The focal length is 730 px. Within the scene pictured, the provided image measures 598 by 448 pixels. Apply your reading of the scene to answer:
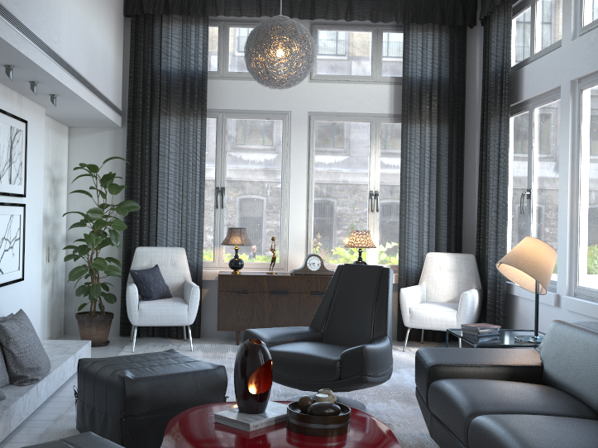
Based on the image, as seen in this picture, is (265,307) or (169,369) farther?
(265,307)

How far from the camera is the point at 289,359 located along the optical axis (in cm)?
403

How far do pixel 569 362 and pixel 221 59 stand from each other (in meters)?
4.37

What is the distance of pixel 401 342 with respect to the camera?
263 inches

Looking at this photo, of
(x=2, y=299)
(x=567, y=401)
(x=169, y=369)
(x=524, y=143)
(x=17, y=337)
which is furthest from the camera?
(x=524, y=143)

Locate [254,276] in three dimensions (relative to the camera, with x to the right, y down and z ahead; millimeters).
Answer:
(-381, 447, 6234)

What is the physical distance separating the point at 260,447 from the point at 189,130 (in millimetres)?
4405

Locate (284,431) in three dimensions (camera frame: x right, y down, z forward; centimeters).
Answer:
(-6, 77, 273)

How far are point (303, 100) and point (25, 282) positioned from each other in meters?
3.01

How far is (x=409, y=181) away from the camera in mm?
6699

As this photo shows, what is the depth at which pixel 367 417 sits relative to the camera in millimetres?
3018

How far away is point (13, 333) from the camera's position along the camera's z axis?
3.98 metres

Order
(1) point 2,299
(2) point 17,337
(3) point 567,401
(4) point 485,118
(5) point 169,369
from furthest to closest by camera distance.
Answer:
(4) point 485,118 > (1) point 2,299 > (2) point 17,337 > (5) point 169,369 > (3) point 567,401

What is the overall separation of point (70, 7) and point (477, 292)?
3911mm

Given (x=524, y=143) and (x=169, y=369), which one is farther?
(x=524, y=143)

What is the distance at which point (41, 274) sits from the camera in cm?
583

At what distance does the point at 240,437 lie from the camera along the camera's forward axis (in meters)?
2.64

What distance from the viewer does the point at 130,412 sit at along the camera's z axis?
10.7ft

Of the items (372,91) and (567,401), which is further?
(372,91)

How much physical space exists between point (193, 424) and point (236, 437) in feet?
0.83

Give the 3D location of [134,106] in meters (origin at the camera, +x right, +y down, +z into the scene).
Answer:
(-1.48, -1.06, 6.53)

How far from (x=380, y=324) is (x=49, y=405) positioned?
197cm

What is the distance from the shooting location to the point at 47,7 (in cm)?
401
